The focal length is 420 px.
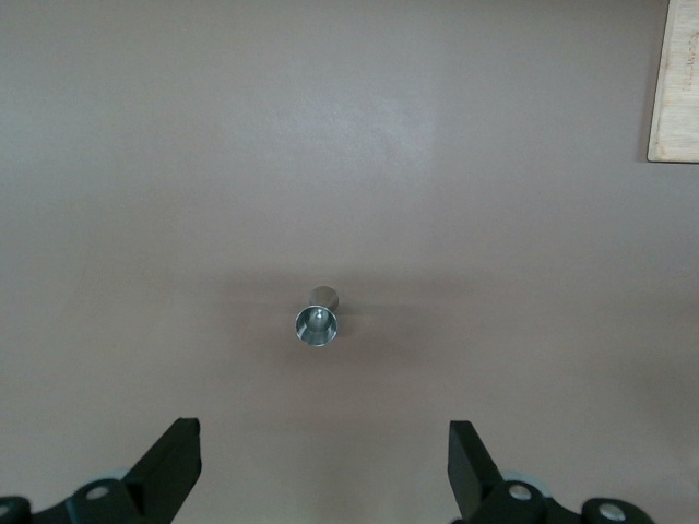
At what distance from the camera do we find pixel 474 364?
605 millimetres

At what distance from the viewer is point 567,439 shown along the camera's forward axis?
2.058ft

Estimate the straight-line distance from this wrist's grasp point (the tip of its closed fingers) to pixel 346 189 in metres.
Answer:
0.43

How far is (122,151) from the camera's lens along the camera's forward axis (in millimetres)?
550

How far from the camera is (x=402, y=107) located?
538mm

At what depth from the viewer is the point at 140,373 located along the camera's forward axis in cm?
61.1

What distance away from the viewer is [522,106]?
53.6cm

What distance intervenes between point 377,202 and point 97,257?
0.39m

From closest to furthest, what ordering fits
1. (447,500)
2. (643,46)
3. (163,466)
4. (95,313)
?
1. (163,466)
2. (643,46)
3. (95,313)
4. (447,500)

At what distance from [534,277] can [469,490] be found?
1.673ft

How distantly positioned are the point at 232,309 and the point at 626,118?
57.9 centimetres

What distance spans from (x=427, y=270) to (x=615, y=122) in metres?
0.30

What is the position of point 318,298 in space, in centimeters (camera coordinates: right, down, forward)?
(-4.7, 4.3, 56.8)

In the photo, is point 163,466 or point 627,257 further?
point 627,257

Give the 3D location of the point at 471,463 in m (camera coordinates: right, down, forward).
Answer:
(0.035, 0.059, 0.125)

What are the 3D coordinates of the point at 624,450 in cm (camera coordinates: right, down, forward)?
(40.7, 27.6, 63.0)

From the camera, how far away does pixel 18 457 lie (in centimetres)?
63.7

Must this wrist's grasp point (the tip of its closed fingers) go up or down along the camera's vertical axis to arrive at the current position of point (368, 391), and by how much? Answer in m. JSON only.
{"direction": "down", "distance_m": 0.119}

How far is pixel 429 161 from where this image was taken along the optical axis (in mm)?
551

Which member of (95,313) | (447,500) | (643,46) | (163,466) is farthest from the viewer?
(447,500)

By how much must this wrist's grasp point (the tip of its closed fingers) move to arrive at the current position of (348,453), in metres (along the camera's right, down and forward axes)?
(0.004, 0.219, 0.470)

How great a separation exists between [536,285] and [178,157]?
51.1 centimetres

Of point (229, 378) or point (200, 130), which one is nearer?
point (200, 130)

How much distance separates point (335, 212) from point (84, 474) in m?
0.56

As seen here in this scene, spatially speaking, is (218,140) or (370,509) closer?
(218,140)

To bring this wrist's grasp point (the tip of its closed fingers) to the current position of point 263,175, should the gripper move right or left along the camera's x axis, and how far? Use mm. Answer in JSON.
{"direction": "left", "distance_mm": 107}

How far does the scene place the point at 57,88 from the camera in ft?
1.76
